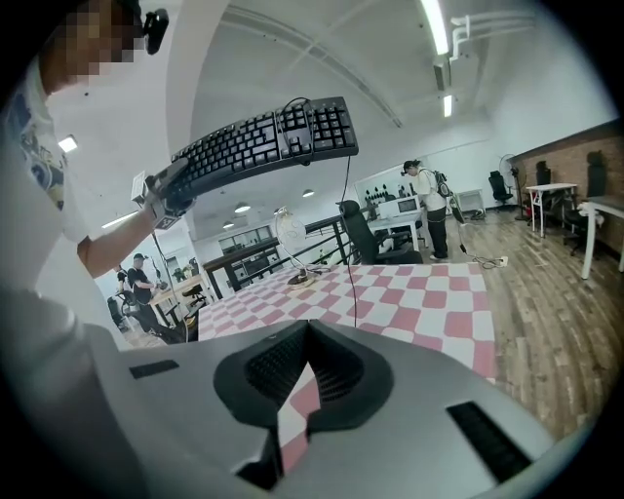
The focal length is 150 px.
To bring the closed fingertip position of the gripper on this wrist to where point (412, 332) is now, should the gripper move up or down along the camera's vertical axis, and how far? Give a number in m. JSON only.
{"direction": "down", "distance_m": 0.143}

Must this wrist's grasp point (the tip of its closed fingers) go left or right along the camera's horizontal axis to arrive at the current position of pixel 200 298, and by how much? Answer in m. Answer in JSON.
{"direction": "left", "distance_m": 2.710}

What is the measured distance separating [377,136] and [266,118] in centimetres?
661.5

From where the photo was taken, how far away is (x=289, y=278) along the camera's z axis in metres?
0.95

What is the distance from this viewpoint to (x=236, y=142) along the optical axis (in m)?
0.25

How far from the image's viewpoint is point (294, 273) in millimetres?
1014

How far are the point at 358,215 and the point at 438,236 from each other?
5.226ft

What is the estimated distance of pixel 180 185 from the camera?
0.26 m

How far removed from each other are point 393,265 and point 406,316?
34.6 centimetres

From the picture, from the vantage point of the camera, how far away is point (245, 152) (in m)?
0.25

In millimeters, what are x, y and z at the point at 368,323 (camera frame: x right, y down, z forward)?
(154, 206, 359)

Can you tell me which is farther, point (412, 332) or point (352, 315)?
point (352, 315)

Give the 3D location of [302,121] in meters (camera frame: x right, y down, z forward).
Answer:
(-0.016, -0.247, 0.238)

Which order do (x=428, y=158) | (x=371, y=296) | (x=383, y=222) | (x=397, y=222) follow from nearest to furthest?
(x=371, y=296) → (x=397, y=222) → (x=383, y=222) → (x=428, y=158)

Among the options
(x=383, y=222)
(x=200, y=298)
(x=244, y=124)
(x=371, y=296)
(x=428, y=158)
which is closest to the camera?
(x=244, y=124)

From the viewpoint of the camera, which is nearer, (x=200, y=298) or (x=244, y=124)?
(x=244, y=124)

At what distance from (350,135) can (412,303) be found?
0.45m

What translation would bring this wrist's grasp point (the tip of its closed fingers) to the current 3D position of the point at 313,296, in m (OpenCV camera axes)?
(0.017, 0.158, 0.502)

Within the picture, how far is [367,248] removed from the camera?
4.554 feet

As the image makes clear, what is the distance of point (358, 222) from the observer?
1.46m

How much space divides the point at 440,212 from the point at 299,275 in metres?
2.39

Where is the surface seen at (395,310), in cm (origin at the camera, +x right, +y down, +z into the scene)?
(23.6, 17.8, 36.3)

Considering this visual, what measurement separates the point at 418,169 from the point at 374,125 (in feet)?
11.80

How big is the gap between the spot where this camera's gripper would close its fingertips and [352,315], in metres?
0.37

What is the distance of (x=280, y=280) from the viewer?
37.71 inches

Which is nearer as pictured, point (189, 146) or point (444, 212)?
point (189, 146)

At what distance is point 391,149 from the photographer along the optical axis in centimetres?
464.5
